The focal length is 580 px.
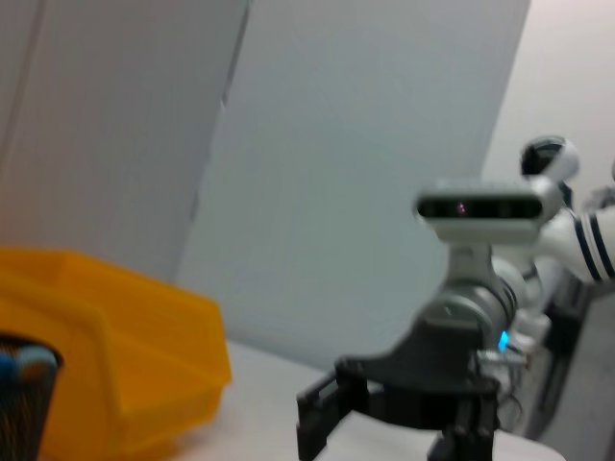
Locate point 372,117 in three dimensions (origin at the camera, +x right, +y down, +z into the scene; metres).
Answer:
(0.104, -0.168, 0.856)

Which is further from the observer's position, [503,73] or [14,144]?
[503,73]

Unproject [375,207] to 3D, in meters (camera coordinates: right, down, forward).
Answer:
(0.108, -0.036, 0.852)

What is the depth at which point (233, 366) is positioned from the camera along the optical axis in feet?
2.496

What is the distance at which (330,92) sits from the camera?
872 millimetres

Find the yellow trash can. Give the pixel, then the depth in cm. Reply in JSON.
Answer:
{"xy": [126, 365], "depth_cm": 54.0}

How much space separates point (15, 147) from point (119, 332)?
195 millimetres

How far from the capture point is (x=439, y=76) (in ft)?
2.741

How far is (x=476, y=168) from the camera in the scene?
0.824 metres

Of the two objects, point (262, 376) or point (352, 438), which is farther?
point (262, 376)

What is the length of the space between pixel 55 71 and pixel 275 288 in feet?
1.460

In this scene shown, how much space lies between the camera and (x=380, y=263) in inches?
33.45

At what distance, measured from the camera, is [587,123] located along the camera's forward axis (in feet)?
7.774

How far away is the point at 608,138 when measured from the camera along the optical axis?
2351 millimetres

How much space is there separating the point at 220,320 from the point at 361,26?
1.762ft

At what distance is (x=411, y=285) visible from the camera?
84.0 cm

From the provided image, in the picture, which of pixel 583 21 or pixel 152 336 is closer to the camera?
pixel 152 336

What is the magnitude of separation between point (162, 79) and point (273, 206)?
250 mm
